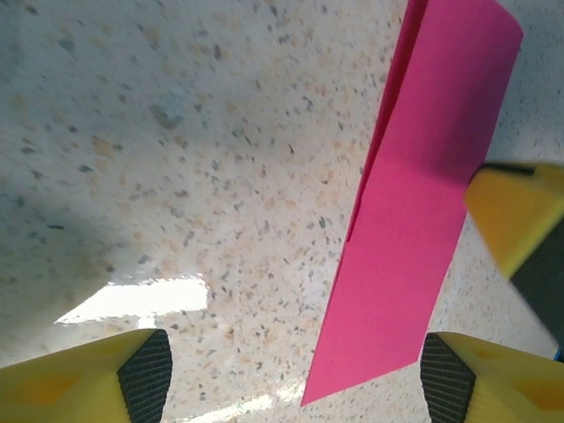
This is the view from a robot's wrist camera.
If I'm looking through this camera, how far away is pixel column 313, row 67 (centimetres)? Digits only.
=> 12.2
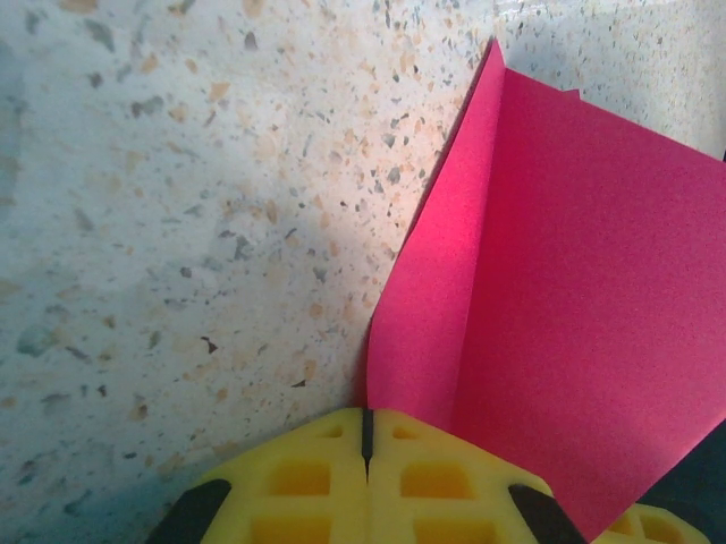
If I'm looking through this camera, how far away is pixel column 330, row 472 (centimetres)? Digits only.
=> 6.7
